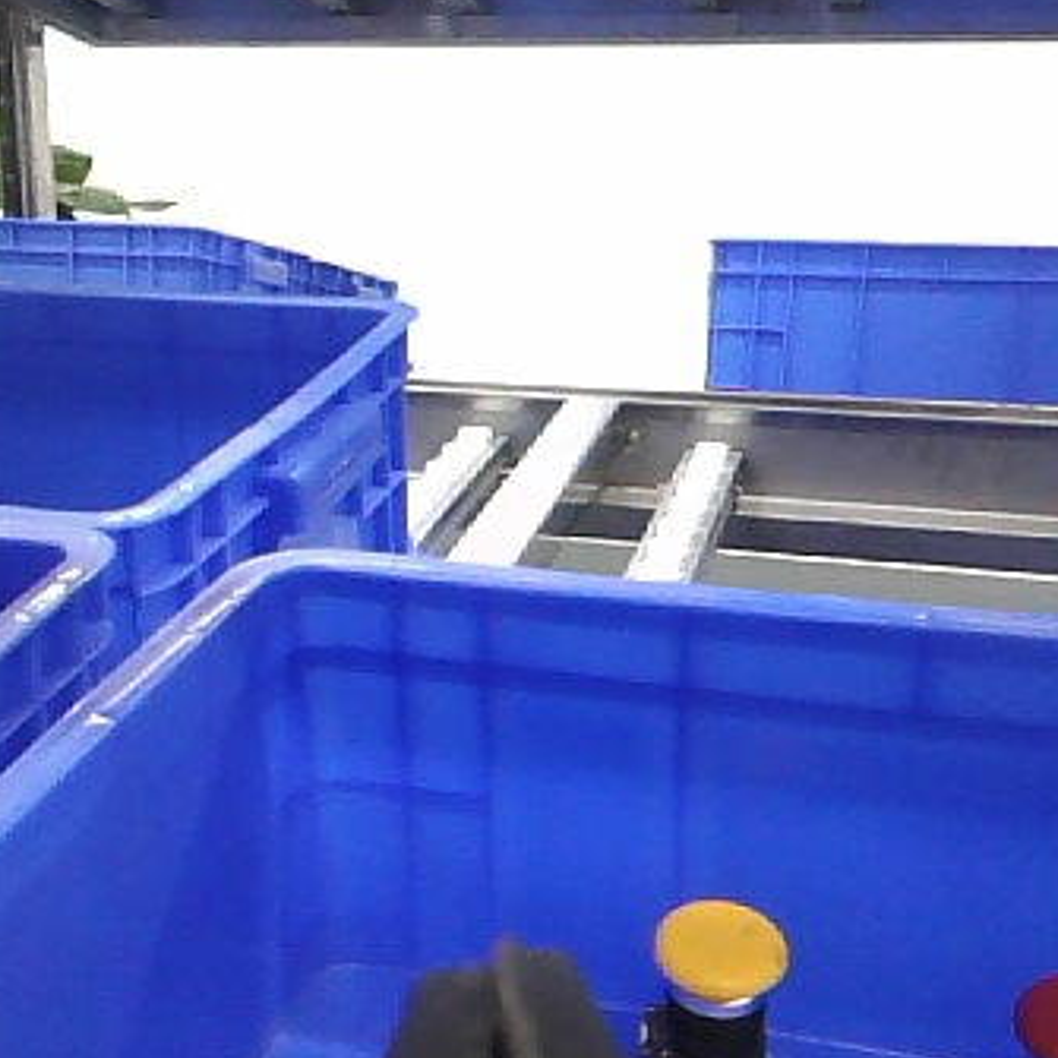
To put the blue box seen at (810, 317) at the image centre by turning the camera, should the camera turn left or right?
right

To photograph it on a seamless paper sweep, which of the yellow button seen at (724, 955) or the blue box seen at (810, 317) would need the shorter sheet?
the yellow button

